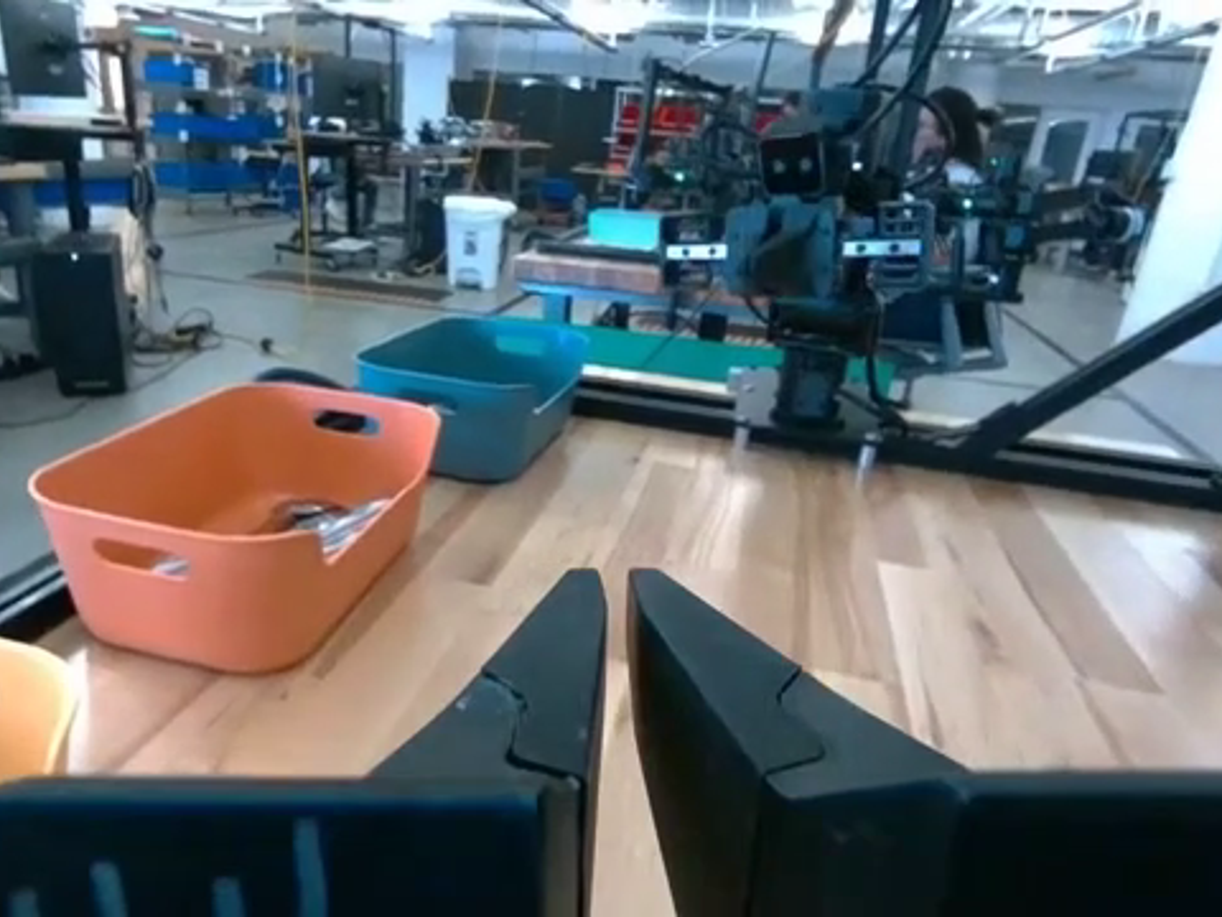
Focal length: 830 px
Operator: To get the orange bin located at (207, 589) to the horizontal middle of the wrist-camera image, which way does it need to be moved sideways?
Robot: right
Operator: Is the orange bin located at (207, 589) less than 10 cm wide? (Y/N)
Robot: N
